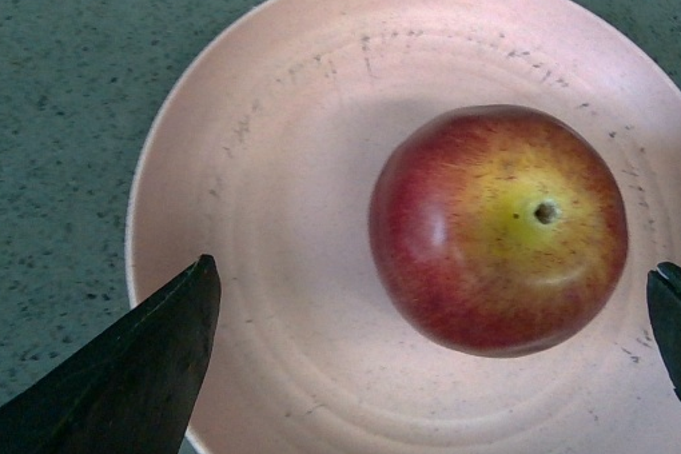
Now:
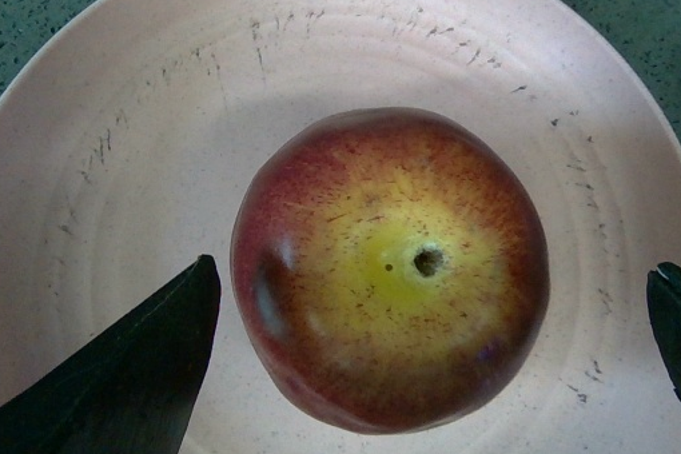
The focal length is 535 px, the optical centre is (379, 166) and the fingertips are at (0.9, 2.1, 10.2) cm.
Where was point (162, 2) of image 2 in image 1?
[296, 15]
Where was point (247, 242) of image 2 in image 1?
[407, 193]
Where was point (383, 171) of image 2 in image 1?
[515, 145]
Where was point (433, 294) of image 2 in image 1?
[550, 236]
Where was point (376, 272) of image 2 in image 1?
[508, 218]
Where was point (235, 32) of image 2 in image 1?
[349, 44]
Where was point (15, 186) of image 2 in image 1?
[181, 154]
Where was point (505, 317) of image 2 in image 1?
[602, 256]
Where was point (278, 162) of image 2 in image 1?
[426, 137]
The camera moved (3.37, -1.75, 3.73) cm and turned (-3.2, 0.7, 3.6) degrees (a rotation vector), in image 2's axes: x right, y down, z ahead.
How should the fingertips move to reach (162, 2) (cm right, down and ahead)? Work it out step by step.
Same point in image 1: (296, 15)
Lens distortion: small
Without the rotation = (296, 15) rotated by (3.2, -0.7, -3.6) degrees = (277, -12)
Parallax in x = 277 - 162 = 115 px
Pixels from centre = 277 - 379 = -102 px
Depth = (focal length * move right - pixels from centre * move ahead) / parallax = (535 * 3.37 - (-102) * 3.73) / 115 = (1802.95 - (-380.46)) / 115 = 2183.41 / 115 = 19.0 cm
Right of the camera = (x - centre x) * depth / focal length = (162 - 379) * 19.0 / 535 = -7.7 cm
Down from the camera = (y - centre y) * depth / focal length = (2 - 166) * 19.0 / 535 = -5.8 cm
Offset = (right, down, depth) - fingertips = (-7.7, -5.8, 19.0) - (0.9, 2.1, 10.2) = (-8.6, -7.9, 8.8) cm
Between the fingers? no
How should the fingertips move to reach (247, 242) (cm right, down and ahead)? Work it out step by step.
Same point in image 1: (407, 193)
Lens distortion: small
Without the rotation = (407, 193) rotated by (3.2, -0.7, -3.6) degrees = (401, 162)
Parallax in x = 401 - 247 = 154 px
Pixels from centre = 401 - 379 = 22 px
Depth = (focal length * move right - pixels from centre * move ahead) / parallax = (535 * 3.37 - 22 * 3.73) / 154 = (1802.95 - 82.06) / 154 = 1720.89 / 154 = 11.2 cm
Right of the camera = (x - centre x) * depth / focal length = (247 - 379) * 11.2 / 535 = -2.8 cm
Down from the camera = (y - centre y) * depth / focal length = (242 - 166) * 11.2 / 535 = 1.6 cm
Offset = (right, down, depth) - fingertips = (-2.8, 1.6, 11.2) - (0.9, 2.1, 10.2) = (-3.7, -0.5, 1.0) cm
Between the fingers? maybe
